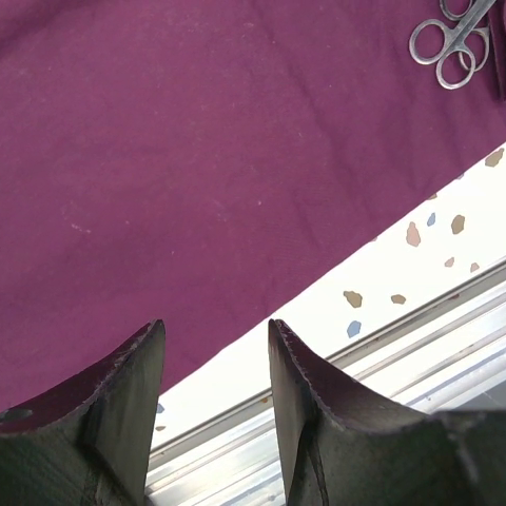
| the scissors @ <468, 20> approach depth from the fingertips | 22.9 centimetres |
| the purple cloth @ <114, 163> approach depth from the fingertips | 14.0 centimetres |
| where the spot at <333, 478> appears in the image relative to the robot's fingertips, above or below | below |
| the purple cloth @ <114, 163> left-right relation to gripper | left |
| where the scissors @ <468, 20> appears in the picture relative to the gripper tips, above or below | above |
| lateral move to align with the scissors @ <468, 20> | right 16.9 centimetres |
